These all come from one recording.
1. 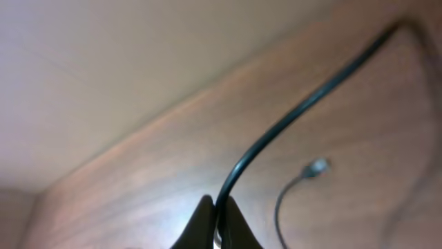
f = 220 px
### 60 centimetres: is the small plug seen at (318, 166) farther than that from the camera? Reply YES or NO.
NO

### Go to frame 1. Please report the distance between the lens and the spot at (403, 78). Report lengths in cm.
28.5 centimetres

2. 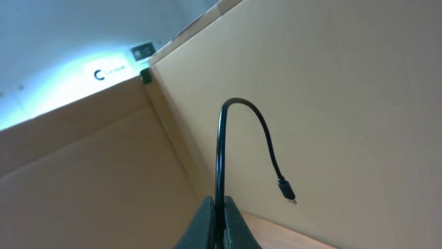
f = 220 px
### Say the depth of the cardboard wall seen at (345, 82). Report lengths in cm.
45.7 centimetres

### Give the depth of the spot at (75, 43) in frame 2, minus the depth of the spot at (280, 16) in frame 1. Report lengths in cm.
209.4 centimetres

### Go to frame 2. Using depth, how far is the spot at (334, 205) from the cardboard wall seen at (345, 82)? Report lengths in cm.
35.8 centimetres

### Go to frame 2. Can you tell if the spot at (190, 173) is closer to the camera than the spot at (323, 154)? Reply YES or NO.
NO

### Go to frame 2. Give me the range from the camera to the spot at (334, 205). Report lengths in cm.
62.0 centimetres

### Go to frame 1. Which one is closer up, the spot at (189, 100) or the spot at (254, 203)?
the spot at (254, 203)

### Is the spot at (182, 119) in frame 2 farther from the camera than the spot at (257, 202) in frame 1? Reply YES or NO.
YES

